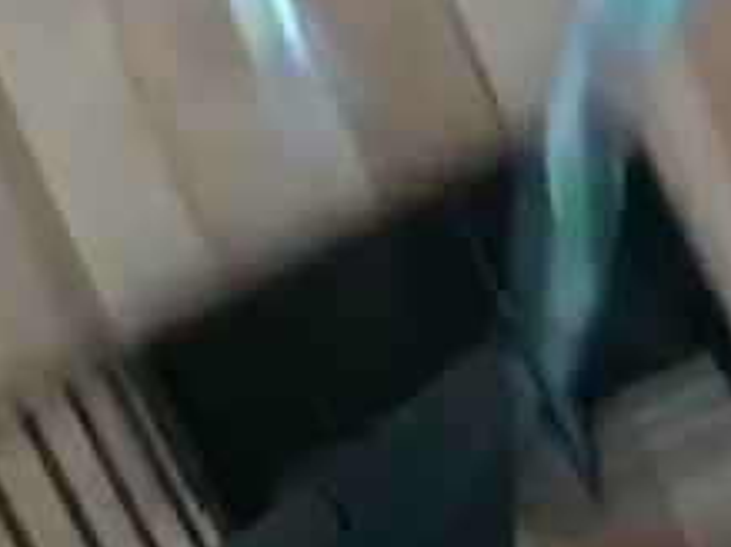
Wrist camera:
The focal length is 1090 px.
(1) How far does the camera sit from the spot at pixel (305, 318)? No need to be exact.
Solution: Approximately 0.32 metres.
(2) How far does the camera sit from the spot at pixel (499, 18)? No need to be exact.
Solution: Approximately 0.31 metres.
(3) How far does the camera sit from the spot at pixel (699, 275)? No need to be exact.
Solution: Approximately 0.30 metres.
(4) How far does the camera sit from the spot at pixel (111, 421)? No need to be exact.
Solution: Approximately 0.34 metres.
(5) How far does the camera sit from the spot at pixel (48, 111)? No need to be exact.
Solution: Approximately 0.33 metres.
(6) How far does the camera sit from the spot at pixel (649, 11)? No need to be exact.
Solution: Approximately 0.30 metres.
